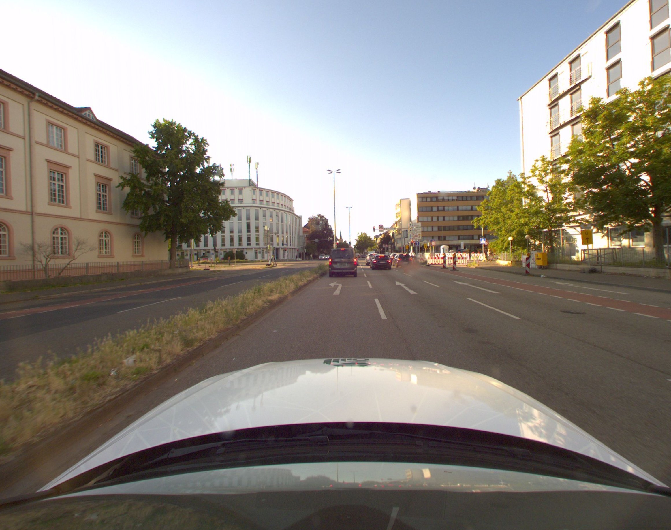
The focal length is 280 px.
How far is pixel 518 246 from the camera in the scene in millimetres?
26874

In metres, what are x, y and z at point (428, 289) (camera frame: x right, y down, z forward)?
(3.83, 0.98, 11.44)

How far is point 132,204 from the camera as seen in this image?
24.2m

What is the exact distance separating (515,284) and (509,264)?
15324 millimetres

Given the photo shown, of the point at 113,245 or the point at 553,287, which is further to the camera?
the point at 113,245

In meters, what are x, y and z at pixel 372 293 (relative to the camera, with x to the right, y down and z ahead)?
(1.45, 1.06, 10.72)

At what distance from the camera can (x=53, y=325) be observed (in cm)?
704

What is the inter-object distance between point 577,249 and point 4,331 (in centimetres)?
3061

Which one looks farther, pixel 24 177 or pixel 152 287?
pixel 24 177

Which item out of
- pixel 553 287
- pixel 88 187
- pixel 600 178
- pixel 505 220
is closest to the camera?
pixel 553 287

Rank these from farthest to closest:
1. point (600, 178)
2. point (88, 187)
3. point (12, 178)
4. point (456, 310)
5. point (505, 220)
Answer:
1. point (505, 220)
2. point (88, 187)
3. point (12, 178)
4. point (600, 178)
5. point (456, 310)

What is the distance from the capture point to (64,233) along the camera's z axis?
21.6 meters

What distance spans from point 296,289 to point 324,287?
2.09m

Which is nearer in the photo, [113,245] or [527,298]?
[527,298]

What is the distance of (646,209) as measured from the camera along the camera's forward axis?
1410cm

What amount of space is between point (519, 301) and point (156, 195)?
93.6 feet

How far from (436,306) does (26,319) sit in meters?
11.5

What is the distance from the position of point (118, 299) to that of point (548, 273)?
2301cm

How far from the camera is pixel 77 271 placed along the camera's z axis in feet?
72.9

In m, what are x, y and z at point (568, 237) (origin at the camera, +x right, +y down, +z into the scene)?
(21.62, -2.49, 25.18)

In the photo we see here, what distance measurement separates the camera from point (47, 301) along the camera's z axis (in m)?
12.6

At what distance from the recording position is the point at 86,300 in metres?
12.0

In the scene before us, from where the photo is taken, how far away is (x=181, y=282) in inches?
799
